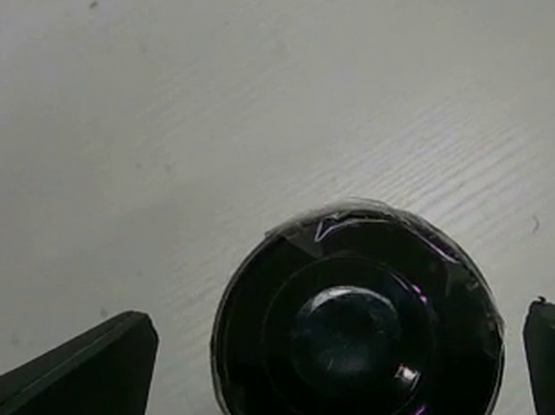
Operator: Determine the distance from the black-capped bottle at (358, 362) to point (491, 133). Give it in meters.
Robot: ~0.156 m
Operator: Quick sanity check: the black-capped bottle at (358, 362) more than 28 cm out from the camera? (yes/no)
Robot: no
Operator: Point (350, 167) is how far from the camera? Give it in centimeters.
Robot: ~25.7 cm
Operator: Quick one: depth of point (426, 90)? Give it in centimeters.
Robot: ~26.2 cm
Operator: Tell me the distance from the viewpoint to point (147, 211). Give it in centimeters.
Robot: ~25.9 cm
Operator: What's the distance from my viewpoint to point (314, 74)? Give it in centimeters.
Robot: ~26.7 cm
